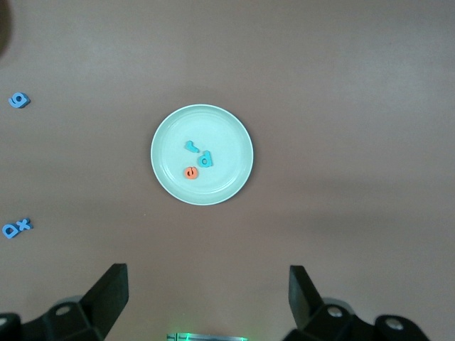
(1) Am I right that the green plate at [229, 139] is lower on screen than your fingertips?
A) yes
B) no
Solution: B) no
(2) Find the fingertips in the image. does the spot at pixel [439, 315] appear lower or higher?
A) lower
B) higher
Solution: A) lower
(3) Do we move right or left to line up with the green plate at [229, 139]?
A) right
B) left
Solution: A) right
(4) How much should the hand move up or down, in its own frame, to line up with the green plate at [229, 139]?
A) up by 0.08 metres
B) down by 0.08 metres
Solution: A) up by 0.08 metres
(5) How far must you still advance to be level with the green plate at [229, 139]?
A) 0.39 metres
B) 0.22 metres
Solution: A) 0.39 metres
